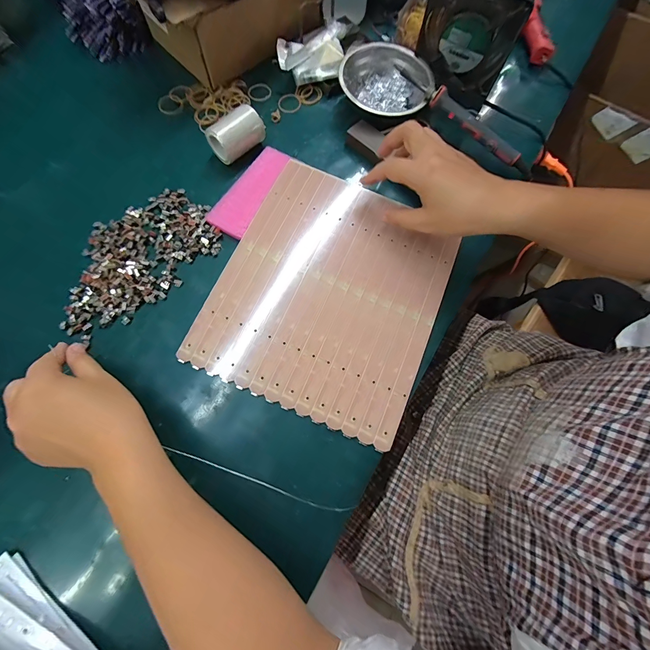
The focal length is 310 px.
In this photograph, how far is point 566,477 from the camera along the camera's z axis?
8.67 inches

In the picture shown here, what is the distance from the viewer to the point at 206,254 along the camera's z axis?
0.37m

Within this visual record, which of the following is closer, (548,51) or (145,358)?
(145,358)

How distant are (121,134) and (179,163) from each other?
0.10 m

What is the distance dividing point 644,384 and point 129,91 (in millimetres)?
689

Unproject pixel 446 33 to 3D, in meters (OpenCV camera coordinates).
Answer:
(0.160, -0.385, 0.413)

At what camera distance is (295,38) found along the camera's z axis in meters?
0.46

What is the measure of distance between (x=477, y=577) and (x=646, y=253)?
1.174 feet

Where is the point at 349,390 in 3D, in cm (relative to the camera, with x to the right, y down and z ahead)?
(2.6, 6.8, 32.4)

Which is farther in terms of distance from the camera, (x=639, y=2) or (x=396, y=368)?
(x=639, y=2)

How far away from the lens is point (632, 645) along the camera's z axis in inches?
6.05

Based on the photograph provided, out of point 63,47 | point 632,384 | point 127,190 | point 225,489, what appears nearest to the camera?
point 632,384

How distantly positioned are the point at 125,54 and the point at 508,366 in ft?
2.37

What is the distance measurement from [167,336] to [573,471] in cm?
37.6

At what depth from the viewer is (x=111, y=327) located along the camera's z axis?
339 millimetres

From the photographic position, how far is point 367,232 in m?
0.38

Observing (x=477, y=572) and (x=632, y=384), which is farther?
(x=477, y=572)

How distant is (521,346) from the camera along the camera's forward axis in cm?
44.3

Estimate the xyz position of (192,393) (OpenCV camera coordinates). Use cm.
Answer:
(-13.7, 7.1, 32.2)

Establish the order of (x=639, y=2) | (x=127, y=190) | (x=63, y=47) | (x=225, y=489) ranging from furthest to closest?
(x=639, y=2) > (x=63, y=47) > (x=127, y=190) > (x=225, y=489)

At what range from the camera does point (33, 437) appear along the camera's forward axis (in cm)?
23.8

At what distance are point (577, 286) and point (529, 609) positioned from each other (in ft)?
1.79

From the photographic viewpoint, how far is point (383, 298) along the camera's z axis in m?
0.35
